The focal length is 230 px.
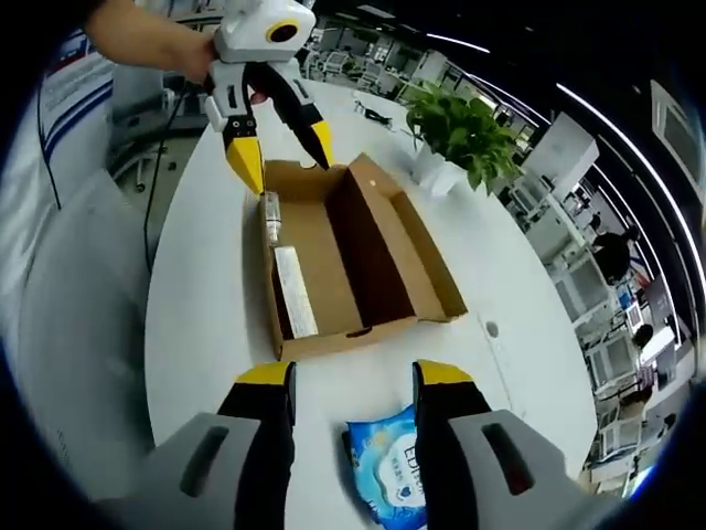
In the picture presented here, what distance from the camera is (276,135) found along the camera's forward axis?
0.573 metres

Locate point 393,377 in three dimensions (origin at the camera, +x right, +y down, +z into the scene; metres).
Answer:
(0.054, 0.163, 0.297)

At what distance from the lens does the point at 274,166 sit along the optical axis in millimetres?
347

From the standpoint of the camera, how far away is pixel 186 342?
0.223 m

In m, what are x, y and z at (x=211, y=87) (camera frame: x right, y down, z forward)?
(-0.120, -0.145, 0.125)

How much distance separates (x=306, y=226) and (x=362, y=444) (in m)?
0.344

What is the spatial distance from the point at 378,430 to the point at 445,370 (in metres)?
0.188

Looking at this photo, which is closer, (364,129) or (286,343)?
(286,343)

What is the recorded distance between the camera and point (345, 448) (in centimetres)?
21.6

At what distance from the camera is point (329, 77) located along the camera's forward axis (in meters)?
4.085

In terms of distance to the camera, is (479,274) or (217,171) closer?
(217,171)

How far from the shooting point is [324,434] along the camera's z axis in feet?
0.727

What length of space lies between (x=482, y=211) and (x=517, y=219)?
266.4 cm

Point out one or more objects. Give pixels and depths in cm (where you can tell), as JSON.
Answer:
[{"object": "white table", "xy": [199, 309], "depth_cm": 25.4}, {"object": "cable", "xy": [376, 114]}, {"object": "blue soft pack", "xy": [386, 473]}, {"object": "long white packet", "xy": [296, 289], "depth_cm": 25.5}, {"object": "open brown cardboard shoe box", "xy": [428, 263], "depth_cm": 42.7}, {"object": "potted green plant", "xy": [463, 127], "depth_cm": 47.2}]

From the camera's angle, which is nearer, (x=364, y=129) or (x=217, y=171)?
(x=217, y=171)

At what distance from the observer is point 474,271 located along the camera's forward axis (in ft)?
1.675

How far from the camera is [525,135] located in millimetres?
3812

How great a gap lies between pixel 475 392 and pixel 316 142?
22.4 centimetres
